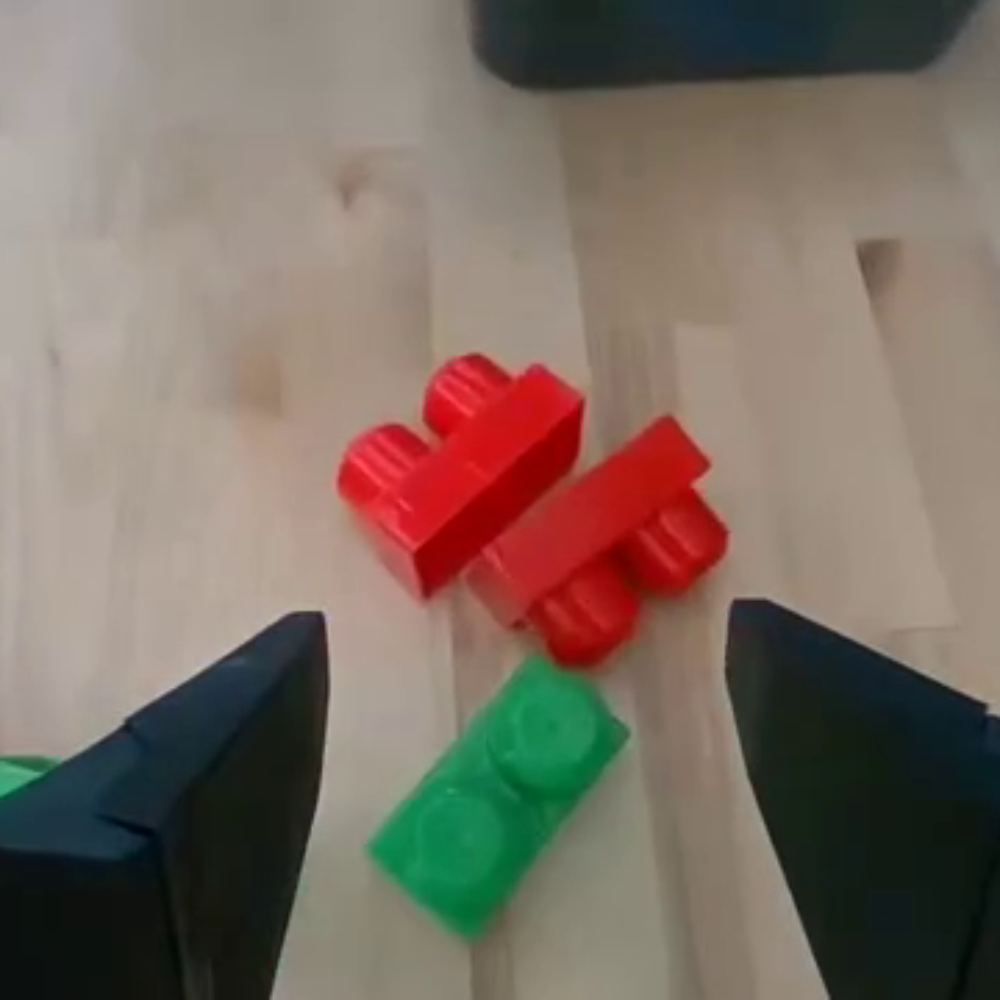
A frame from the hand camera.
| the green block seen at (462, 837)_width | 3.0 cm |
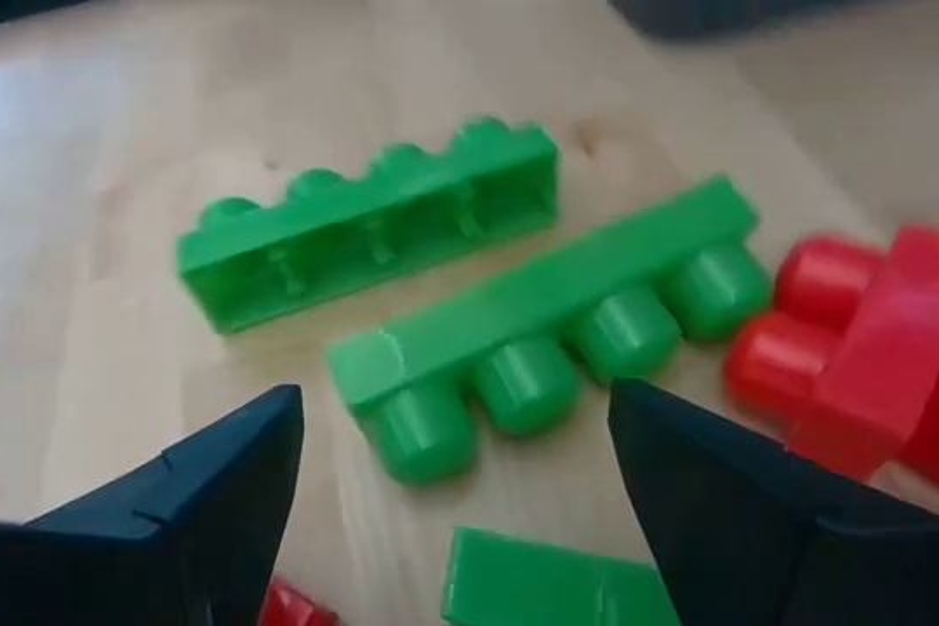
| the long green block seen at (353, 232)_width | 3.6 cm |
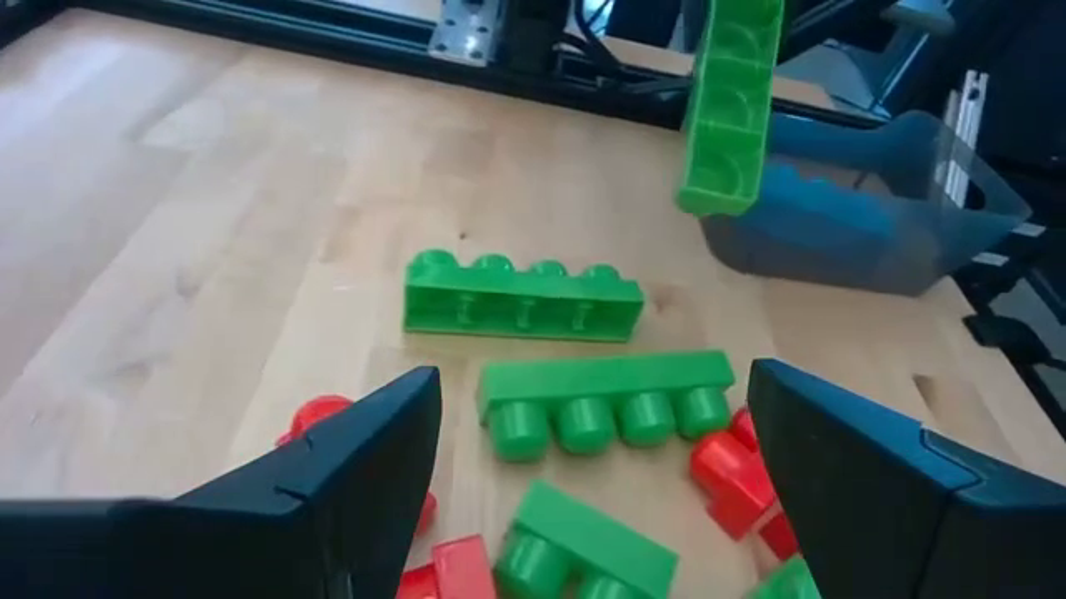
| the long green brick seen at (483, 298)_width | 3.6 cm |
